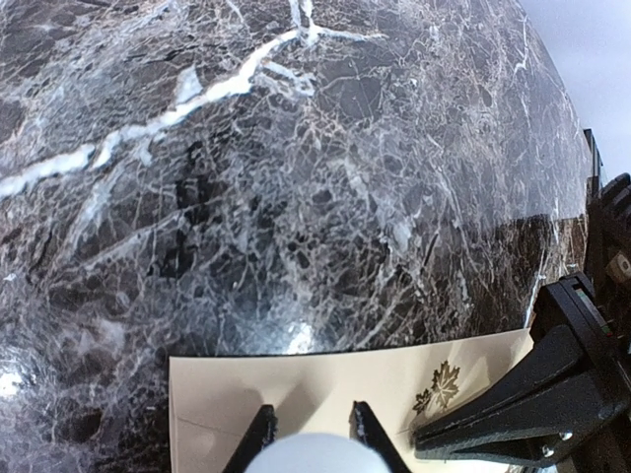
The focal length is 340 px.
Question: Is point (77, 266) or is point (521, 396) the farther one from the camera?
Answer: Point (521, 396)

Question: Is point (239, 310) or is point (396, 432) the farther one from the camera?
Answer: Point (396, 432)

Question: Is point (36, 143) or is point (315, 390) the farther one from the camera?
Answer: Point (315, 390)

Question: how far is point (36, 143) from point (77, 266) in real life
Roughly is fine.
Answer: 4 cm

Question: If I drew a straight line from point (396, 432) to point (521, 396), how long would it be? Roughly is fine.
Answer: 5 cm

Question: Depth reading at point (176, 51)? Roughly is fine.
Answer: 9 cm

